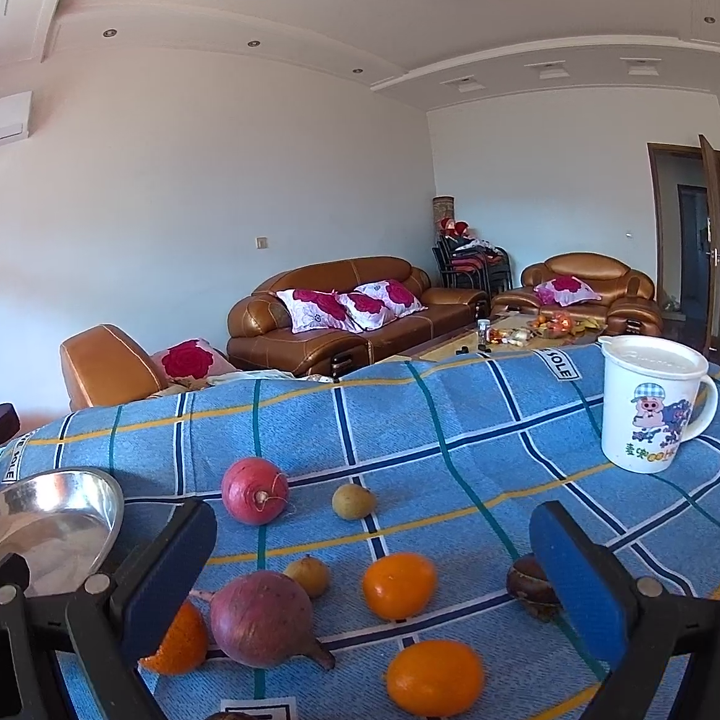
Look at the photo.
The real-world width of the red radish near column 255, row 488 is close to 4.8 centimetres.
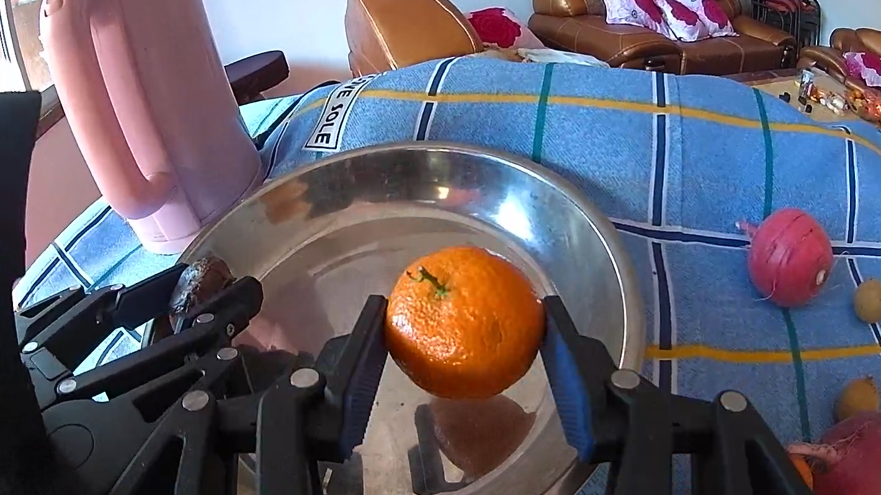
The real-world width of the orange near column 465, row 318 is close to 4.4 centimetres.
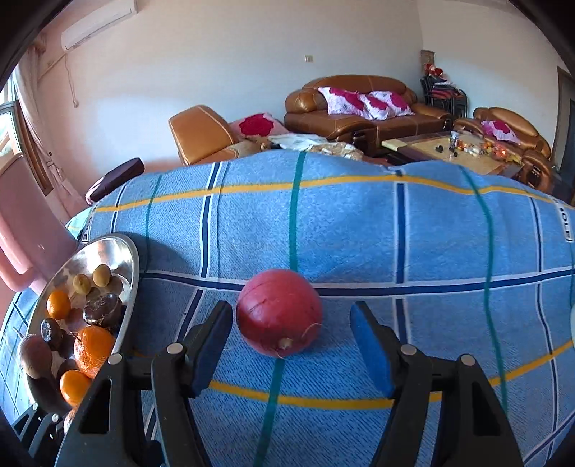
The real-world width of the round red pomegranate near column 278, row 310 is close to 4.5 centimetres.
